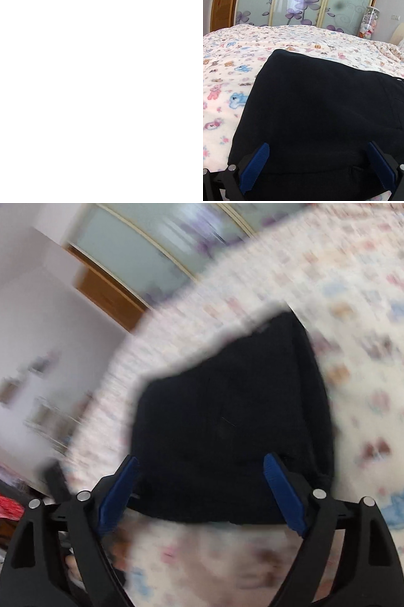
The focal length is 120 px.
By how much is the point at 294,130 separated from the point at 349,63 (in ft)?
1.060

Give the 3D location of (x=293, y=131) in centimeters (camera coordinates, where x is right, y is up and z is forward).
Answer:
(-1.0, -3.0, 11.0)

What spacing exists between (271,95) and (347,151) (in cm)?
10.2

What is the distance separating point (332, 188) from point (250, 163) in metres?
0.067

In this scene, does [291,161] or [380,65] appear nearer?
[291,161]

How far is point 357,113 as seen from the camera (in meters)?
0.126

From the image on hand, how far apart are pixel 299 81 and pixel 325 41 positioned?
608mm

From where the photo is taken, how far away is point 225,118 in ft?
0.460

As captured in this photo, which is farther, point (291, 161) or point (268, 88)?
point (268, 88)

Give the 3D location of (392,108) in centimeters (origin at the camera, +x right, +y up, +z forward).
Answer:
(13.1, -0.9, 13.7)

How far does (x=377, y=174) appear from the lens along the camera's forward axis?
0.065 m

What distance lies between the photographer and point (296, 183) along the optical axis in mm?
80

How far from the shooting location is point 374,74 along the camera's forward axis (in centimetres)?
18.2

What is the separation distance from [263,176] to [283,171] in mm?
20

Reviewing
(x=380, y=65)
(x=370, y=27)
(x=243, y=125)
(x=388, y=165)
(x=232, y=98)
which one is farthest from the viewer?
(x=370, y=27)

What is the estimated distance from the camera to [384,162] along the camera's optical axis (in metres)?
0.060

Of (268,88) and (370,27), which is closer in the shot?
(268,88)

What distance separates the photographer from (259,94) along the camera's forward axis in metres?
0.134

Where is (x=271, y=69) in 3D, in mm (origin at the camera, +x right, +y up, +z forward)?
(-46, 44, 161)

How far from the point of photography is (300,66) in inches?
6.52

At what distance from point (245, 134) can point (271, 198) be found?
0.213ft

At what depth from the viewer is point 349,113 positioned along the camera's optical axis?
122mm

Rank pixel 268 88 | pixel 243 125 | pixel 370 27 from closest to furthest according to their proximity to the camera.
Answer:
pixel 243 125 < pixel 268 88 < pixel 370 27
